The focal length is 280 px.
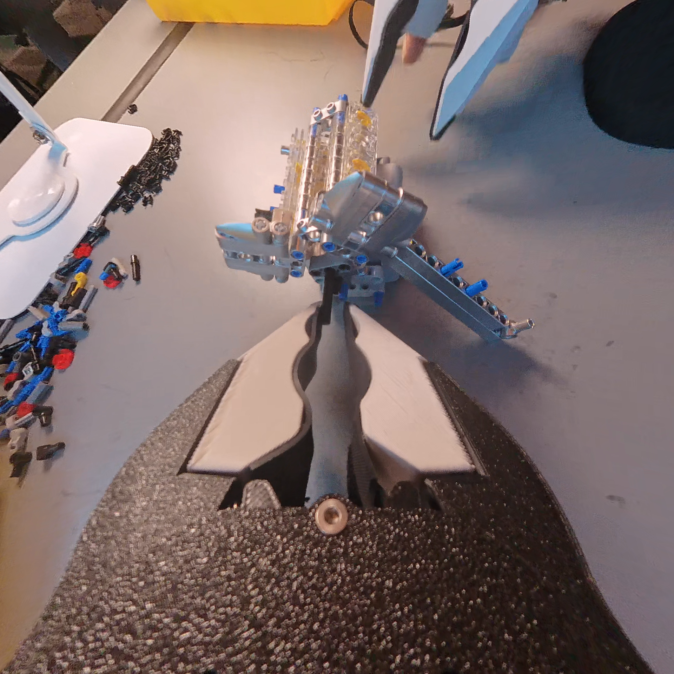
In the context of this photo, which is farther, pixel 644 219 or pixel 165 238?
pixel 165 238

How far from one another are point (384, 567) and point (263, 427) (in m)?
0.041

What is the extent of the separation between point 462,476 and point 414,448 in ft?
0.038

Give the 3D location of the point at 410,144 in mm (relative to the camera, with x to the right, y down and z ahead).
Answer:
(56, -146, 215)

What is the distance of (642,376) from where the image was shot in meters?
0.136

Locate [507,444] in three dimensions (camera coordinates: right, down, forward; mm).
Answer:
(42, 27, 70)

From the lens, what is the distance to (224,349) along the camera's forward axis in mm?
192

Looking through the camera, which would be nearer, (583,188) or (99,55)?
(583,188)

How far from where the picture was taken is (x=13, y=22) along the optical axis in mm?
1203

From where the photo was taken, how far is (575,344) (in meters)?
0.147

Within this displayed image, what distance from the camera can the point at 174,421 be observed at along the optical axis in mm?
75

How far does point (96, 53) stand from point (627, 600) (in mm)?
717

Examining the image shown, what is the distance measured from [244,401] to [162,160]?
0.304 metres

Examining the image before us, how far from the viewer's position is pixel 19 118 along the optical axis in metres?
1.191

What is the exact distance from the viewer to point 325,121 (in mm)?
151

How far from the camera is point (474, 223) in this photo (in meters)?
0.182

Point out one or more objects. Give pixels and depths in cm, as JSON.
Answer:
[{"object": "yellow box", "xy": [248, 11], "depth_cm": 30.6}, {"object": "black axle", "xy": [329, 291], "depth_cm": 14.1}, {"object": "long grey beam", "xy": [456, 295], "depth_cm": 13.6}, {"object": "grey table", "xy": [547, 401], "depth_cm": 14.1}]
